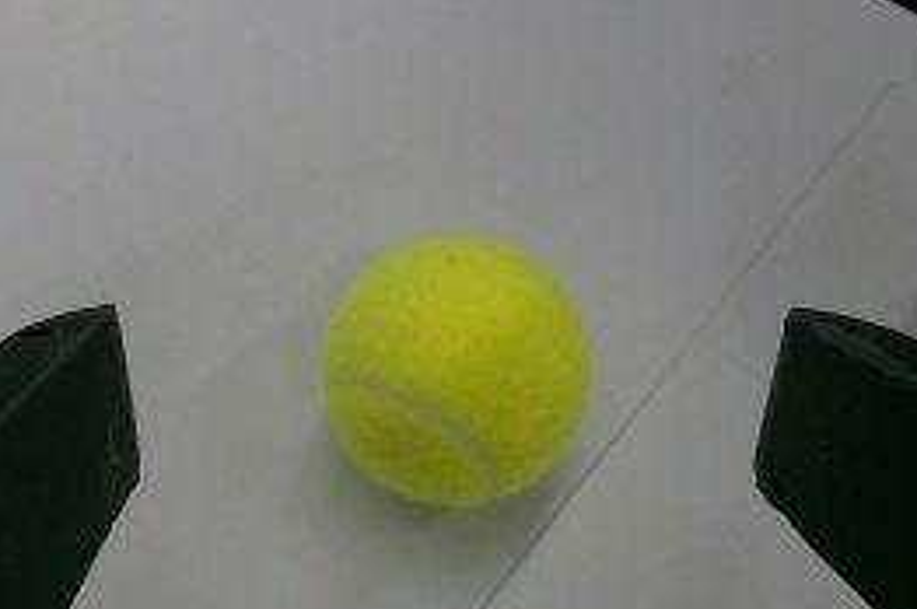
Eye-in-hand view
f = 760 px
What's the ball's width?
62 millimeters
